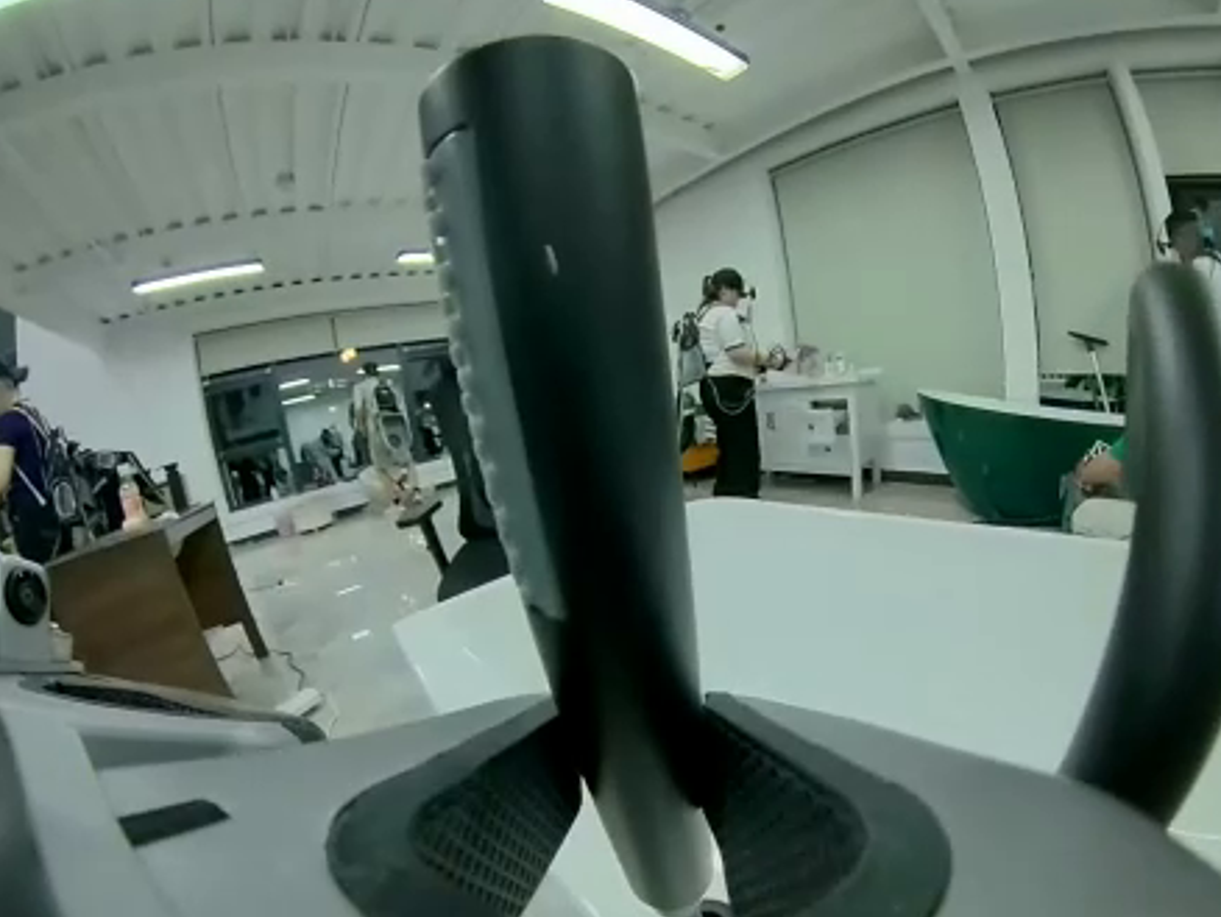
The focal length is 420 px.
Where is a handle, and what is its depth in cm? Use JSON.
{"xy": [531, 124], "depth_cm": 5.1}
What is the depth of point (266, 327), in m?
3.67
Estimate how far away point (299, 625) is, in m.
1.82
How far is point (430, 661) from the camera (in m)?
0.47
